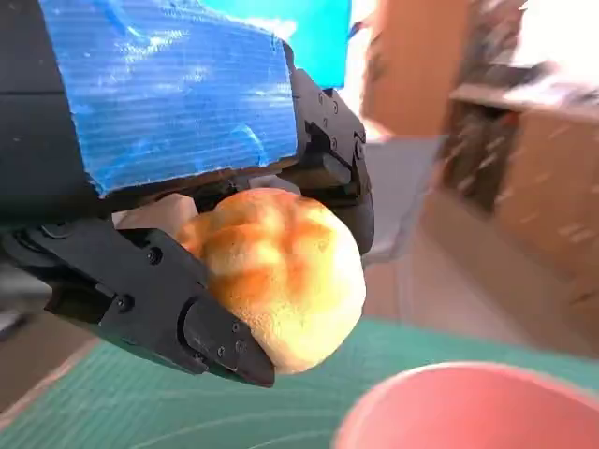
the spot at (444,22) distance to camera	283.0 cm.
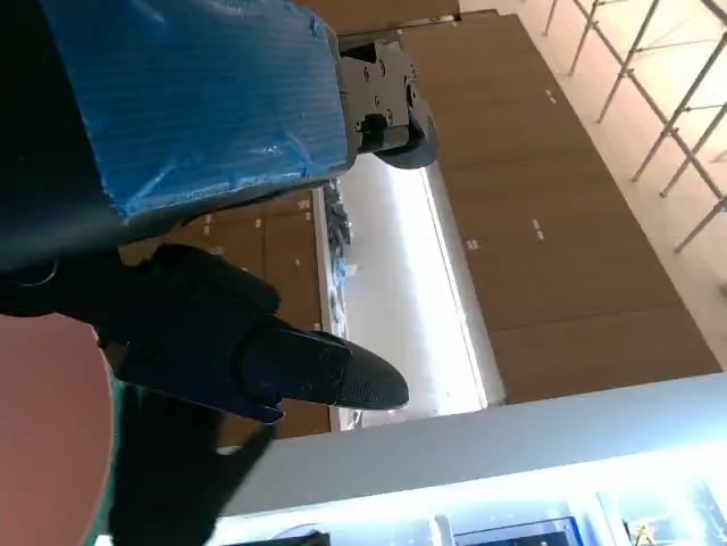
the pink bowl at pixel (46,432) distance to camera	31.6 cm.
